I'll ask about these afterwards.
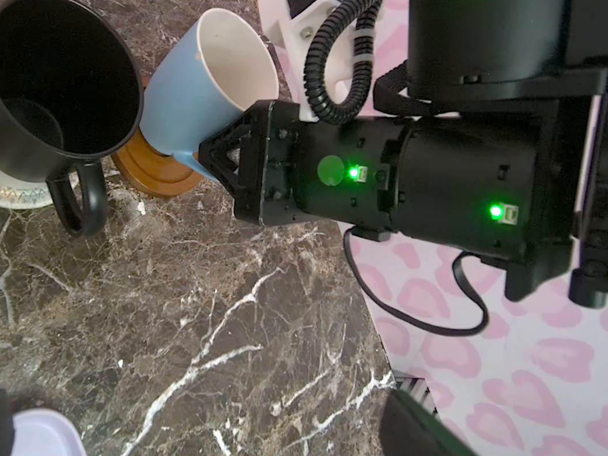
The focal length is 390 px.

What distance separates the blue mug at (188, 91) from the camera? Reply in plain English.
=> Somewhere near 25.9 centimeters.
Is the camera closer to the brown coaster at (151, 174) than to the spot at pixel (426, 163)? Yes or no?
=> no
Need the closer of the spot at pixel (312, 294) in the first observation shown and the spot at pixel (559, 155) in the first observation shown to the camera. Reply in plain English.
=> Closer: the spot at pixel (559, 155) in the first observation shown
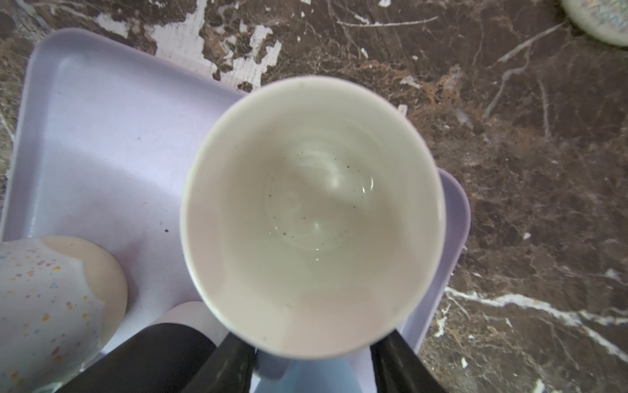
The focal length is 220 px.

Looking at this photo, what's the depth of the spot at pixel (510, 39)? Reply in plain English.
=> Its depth is about 14.5 centimeters.
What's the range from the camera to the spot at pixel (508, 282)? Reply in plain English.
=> Looks like 16.1 centimeters.
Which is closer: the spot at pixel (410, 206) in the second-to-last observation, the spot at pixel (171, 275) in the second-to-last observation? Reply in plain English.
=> The spot at pixel (410, 206) in the second-to-last observation is in front.
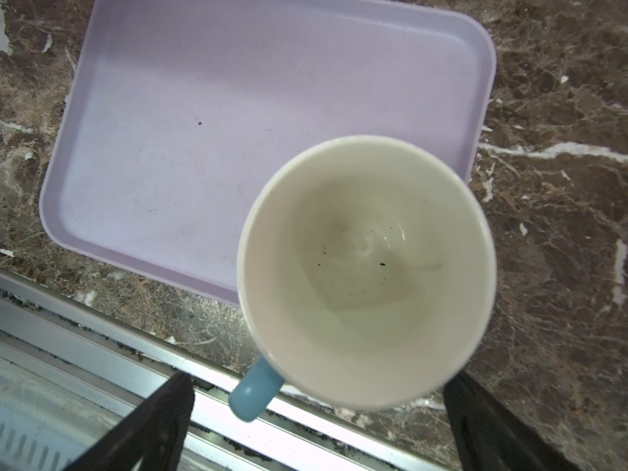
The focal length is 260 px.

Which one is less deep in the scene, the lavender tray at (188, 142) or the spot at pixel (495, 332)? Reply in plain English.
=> The closer one is the spot at pixel (495, 332).
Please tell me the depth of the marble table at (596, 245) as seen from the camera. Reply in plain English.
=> The camera is 17.2 centimeters from the marble table at (596, 245).
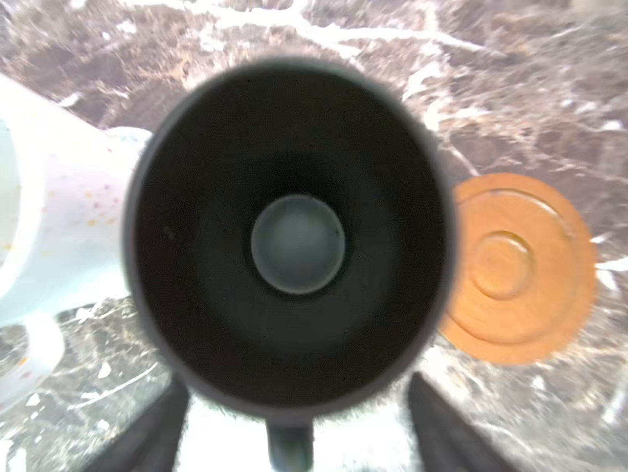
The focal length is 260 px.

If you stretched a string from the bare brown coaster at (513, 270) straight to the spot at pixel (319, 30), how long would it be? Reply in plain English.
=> ~19.5 centimeters
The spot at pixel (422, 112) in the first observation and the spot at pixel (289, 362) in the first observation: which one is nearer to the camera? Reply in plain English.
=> It looks like the spot at pixel (422, 112) in the first observation is nearer.
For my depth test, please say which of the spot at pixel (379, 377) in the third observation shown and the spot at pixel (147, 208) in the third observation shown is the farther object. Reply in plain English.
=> The spot at pixel (147, 208) in the third observation shown, it's more distant.
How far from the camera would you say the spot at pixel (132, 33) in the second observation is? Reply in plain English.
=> That's 15.5 centimeters.
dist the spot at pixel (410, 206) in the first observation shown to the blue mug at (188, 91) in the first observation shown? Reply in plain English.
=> 16.3 centimeters or so.
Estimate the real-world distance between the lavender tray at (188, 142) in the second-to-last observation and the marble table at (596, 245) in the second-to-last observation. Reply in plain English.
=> Roughly 29.7 centimeters in a straight line.
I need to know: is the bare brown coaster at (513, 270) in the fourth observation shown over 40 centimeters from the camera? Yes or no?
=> no
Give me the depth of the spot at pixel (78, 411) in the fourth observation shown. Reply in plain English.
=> That's 16.7 centimeters.
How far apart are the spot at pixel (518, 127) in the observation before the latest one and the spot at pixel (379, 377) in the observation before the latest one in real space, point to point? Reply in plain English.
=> Somewhere around 18.9 centimeters.
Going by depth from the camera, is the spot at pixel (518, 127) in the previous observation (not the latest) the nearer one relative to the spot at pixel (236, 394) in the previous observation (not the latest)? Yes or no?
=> no
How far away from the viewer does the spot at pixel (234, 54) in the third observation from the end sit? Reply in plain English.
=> 15.3 centimeters, roughly.
